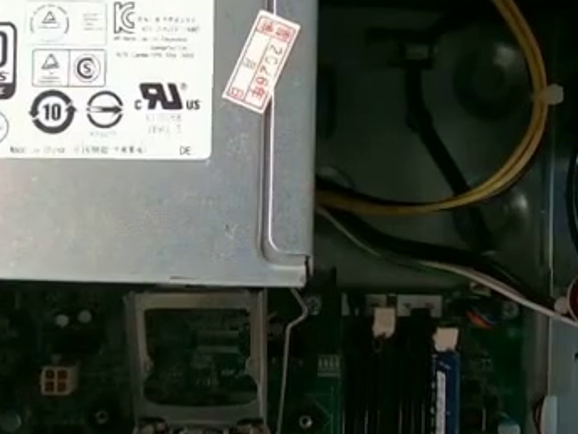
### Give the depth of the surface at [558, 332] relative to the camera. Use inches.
Estimated at 10 inches.

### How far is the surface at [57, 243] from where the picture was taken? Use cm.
Looks like 10 centimetres.

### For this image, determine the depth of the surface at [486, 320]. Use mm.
Its depth is about 246 millimetres.

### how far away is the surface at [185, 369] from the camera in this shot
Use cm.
I'd estimate 24 centimetres.

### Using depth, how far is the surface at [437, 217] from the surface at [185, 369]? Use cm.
approx 11 centimetres

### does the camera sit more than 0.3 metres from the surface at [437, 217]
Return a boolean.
false

